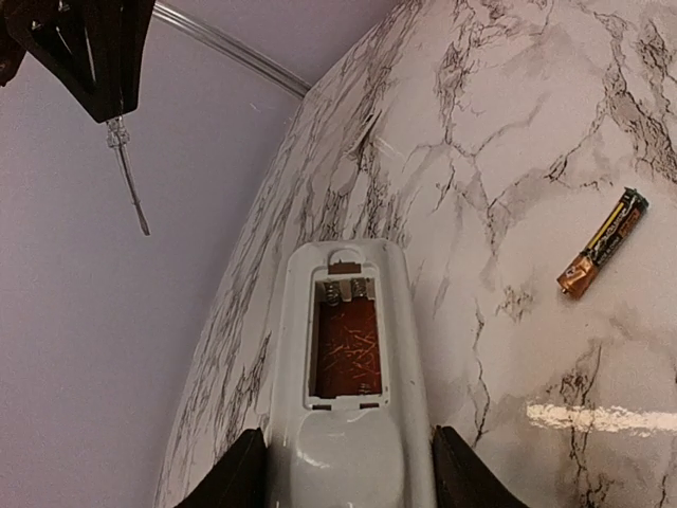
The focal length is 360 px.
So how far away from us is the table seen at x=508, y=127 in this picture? The table seen at x=508, y=127 has a depth from the camera of 7 inches.
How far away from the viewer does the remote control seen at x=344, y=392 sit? The remote control seen at x=344, y=392 sits 4 inches from the camera.
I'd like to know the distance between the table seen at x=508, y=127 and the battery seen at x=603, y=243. The real-world distance between the table seen at x=508, y=127 and the battery seen at x=603, y=243 is approximately 4 inches.
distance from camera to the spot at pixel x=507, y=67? The spot at pixel x=507, y=67 lies at roughly 7 inches from the camera.
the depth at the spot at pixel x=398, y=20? The camera depth at the spot at pixel x=398, y=20 is 17 inches.
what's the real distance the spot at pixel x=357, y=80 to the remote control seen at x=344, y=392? The actual distance between the spot at pixel x=357, y=80 and the remote control seen at x=344, y=392 is close to 18 inches.
